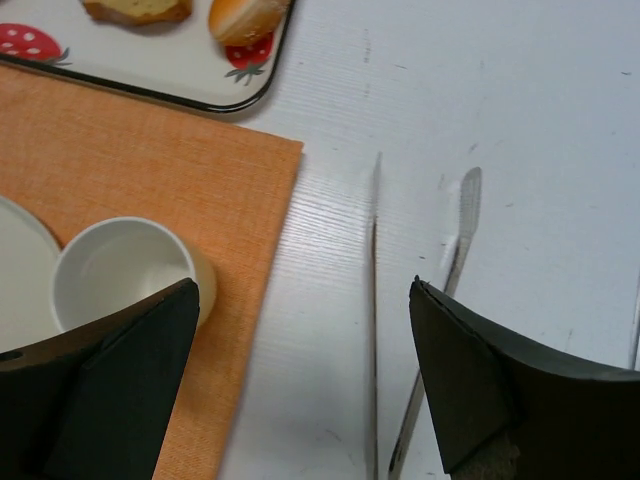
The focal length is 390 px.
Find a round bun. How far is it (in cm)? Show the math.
Pixel: (238, 22)
Opposite edges: (209, 23), (278, 23)
Span in pixels = 278 − 209 = 69 px
True span ≈ 5.6 cm
Depth = focal length × true span ÷ span in pixels = 390 × 5.6 ÷ 69 = 31.7 cm
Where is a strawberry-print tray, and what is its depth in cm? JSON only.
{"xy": [167, 62], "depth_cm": 33.9}
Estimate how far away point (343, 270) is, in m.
0.326
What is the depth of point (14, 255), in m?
0.303
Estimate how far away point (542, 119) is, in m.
0.352
